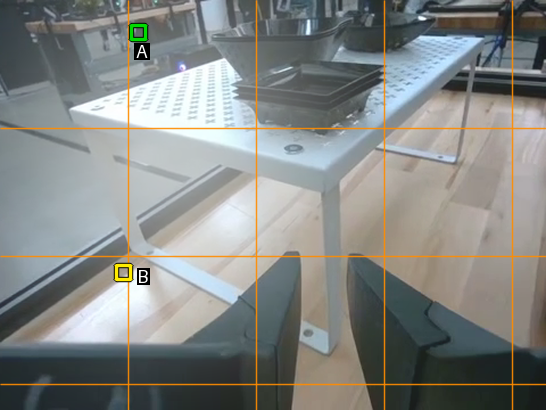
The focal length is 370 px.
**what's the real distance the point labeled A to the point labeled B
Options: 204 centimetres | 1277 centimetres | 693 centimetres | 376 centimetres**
376 centimetres

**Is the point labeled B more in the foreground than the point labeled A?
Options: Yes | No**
Yes

